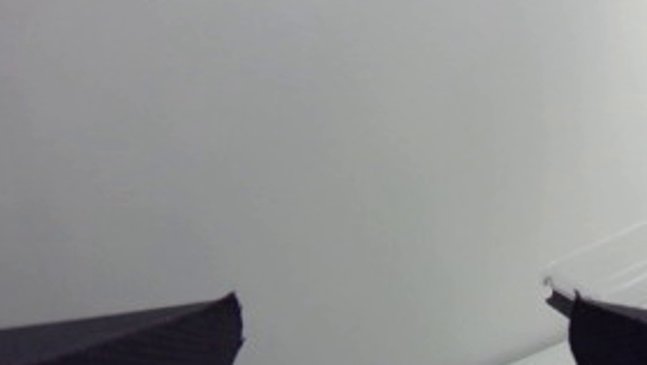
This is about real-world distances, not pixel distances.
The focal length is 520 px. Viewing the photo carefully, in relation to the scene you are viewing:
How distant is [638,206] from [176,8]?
835 millimetres

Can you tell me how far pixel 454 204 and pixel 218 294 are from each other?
1.302 feet

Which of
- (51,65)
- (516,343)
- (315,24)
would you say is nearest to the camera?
(516,343)

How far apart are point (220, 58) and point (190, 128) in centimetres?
12.1

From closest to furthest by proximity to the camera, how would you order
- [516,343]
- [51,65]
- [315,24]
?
1. [516,343]
2. [315,24]
3. [51,65]

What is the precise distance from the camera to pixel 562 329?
2.413ft

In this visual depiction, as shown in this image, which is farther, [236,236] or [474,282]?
[236,236]

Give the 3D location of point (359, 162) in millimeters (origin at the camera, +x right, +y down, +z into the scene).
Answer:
(54, -30, 789)

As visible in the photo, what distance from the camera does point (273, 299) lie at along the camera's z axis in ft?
2.636

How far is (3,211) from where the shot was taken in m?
0.887

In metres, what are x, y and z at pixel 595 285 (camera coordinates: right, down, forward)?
(0.279, 0.109, 0.485)

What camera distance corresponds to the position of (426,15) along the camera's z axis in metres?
0.781

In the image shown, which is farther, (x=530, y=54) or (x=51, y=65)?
(x=51, y=65)

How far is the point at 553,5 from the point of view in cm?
75.2

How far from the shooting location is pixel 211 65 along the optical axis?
0.828m

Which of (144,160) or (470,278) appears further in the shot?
(144,160)

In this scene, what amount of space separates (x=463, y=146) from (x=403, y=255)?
7.39 inches

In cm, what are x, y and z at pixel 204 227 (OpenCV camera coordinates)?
(-19.2, 7.1, 82.3)

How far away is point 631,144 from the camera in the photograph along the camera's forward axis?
72.8 centimetres

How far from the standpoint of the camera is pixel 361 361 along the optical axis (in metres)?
0.780

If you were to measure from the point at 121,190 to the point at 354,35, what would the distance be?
46.3cm

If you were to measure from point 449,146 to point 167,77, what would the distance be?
1.552ft

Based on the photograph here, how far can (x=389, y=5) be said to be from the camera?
2.589ft
